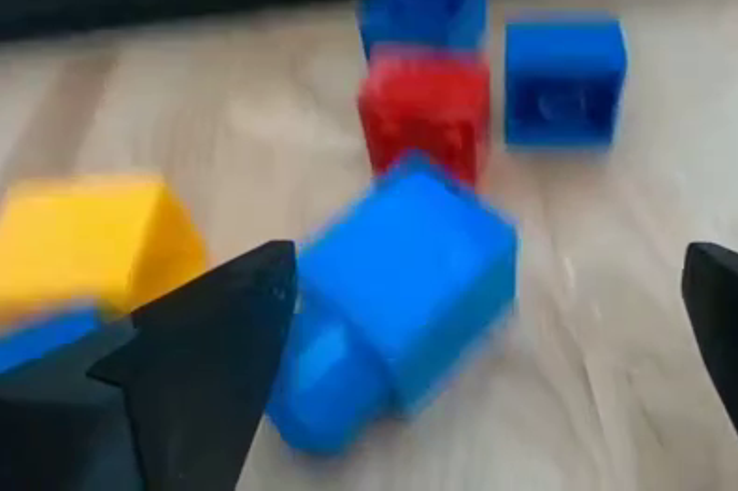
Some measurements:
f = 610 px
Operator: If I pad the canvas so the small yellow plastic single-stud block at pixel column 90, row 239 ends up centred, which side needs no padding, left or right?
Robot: Right
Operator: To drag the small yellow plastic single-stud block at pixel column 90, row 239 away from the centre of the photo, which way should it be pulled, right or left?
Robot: Left
